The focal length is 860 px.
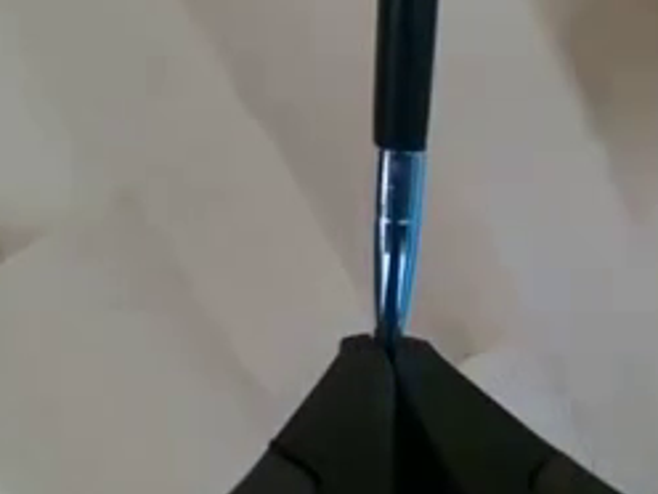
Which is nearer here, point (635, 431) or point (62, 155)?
point (62, 155)

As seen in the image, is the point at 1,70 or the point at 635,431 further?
the point at 635,431

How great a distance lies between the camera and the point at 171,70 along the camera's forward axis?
0.258 m

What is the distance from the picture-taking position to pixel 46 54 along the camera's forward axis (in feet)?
0.822

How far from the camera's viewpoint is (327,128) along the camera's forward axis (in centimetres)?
27.1

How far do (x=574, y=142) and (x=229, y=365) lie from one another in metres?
0.137

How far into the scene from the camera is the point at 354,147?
0.274m

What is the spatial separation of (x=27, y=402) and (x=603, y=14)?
8.91 inches

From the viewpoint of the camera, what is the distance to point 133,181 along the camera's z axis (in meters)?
0.268

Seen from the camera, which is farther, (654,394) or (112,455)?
(654,394)

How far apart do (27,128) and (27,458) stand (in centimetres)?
11.6

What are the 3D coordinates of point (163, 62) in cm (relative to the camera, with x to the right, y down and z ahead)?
(-5.0, -5.5, 25.6)

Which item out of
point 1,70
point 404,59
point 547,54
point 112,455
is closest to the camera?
point 404,59

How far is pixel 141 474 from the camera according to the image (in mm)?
305

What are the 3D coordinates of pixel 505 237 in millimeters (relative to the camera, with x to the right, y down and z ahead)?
(59, -3, 293)

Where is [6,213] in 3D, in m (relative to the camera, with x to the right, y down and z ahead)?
(-0.100, -0.010, 0.265)

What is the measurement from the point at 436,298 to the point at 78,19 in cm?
14.7

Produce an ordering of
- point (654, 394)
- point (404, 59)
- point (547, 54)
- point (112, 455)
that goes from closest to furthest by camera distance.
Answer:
1. point (404, 59)
2. point (547, 54)
3. point (112, 455)
4. point (654, 394)

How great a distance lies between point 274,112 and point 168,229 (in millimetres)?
50

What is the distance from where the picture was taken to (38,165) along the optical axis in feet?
0.859

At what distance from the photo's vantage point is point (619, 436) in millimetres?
329

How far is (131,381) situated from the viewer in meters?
0.292

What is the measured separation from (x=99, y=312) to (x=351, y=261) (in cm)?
8.4
